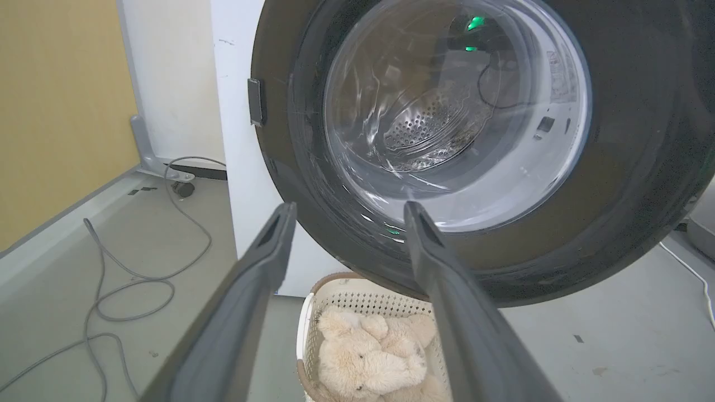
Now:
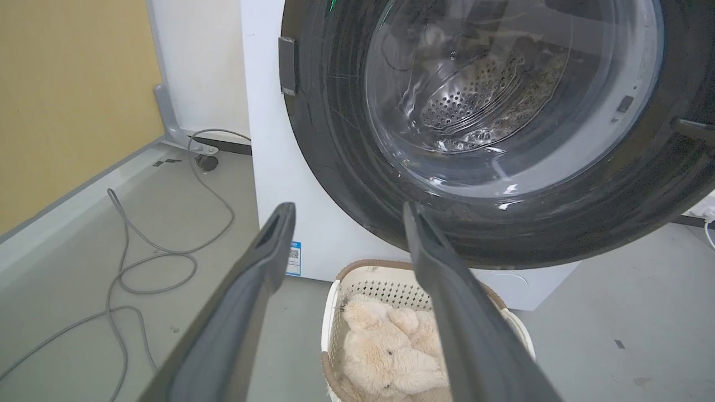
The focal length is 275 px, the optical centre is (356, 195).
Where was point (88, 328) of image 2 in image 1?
[66, 357]
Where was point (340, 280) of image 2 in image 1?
[314, 293]
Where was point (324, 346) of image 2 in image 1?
[299, 355]
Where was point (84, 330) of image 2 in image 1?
[61, 359]
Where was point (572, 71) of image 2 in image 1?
[501, 98]
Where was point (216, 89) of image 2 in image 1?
[192, 118]
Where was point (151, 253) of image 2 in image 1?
[128, 280]
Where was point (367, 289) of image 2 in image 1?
[341, 301]
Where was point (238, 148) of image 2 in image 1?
[214, 174]
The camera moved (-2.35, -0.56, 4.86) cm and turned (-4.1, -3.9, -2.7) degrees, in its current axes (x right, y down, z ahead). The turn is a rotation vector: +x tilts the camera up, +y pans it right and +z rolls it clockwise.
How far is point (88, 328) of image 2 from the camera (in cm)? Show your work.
Match in image 1: (66, 357)
Lens distortion: too large to triangulate
Depth by eye ≈ 50.4 cm
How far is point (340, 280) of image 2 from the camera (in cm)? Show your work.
Match in image 1: (314, 293)
Lens distortion: small
With the camera's turn undone = (314, 293) rotated by (4.1, 3.9, 2.7) degrees = (330, 269)
Shift in y = 269 − 280 = -11 px
Pixels from centre = 269 − 195 = 74 px
Depth = (focal length × move down − pixels from centre × move ahead) / shift = (275 × (-0.56) − 74 × 4.86) / (-11) = (-154 − 359.64) / (-11) = -513.64 / (-11) = 46.7 cm
